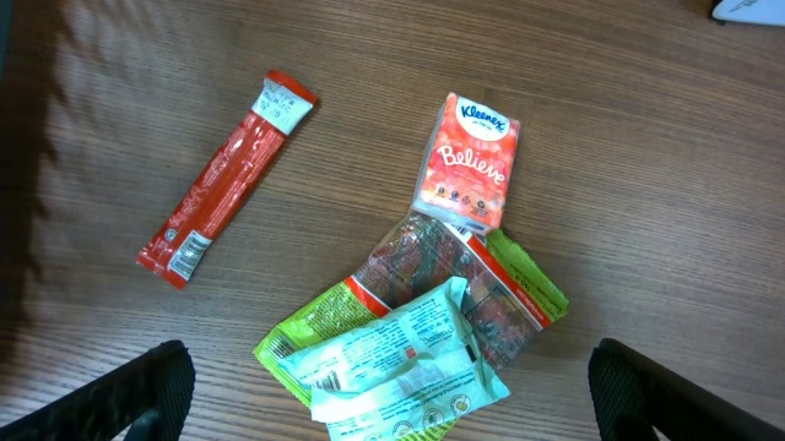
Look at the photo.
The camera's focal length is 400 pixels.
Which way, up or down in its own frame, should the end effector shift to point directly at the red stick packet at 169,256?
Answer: down
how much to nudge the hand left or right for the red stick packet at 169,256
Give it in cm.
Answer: left by 14.2 centimetres
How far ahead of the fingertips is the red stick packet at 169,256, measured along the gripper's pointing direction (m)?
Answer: about 0.145 metres
